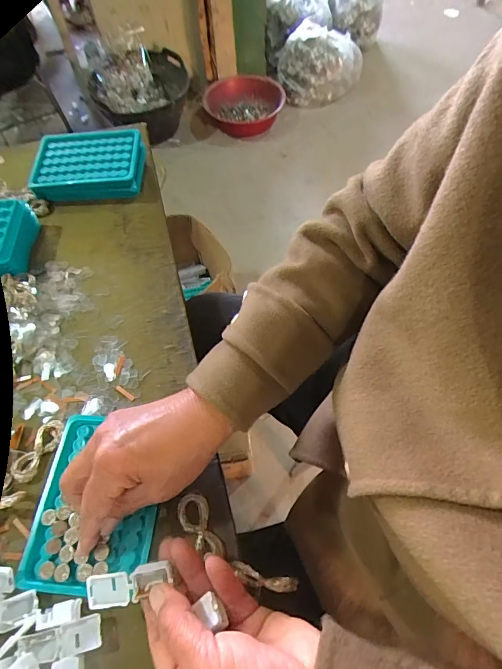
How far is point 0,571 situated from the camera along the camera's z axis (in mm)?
271

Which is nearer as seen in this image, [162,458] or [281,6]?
[162,458]

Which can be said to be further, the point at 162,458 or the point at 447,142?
the point at 162,458

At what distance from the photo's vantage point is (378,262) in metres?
0.29

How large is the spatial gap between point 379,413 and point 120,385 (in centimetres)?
23.7

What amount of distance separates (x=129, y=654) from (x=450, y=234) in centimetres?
33.1

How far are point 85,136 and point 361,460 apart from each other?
0.51 meters

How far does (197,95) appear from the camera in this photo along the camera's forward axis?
72.78 inches

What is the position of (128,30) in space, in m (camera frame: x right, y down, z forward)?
(-0.503, -1.252, 1.565)

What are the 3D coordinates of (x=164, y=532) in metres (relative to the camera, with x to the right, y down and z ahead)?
(-0.067, 0.154, 0.296)

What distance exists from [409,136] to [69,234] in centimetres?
37.9

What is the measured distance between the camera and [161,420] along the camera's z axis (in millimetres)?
265

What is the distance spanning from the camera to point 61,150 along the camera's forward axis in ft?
1.58

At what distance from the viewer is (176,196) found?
4.772ft

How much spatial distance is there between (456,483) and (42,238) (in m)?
0.48

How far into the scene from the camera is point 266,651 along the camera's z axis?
0.20 metres

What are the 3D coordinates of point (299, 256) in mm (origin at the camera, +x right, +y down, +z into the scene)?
(39, -63, 307)

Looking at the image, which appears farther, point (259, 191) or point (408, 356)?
point (259, 191)

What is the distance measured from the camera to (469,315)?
183 mm

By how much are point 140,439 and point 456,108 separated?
27.4cm

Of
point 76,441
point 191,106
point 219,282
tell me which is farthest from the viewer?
point 191,106

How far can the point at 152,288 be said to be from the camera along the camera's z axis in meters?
0.41

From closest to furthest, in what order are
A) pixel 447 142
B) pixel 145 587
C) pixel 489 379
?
pixel 489 379
pixel 447 142
pixel 145 587
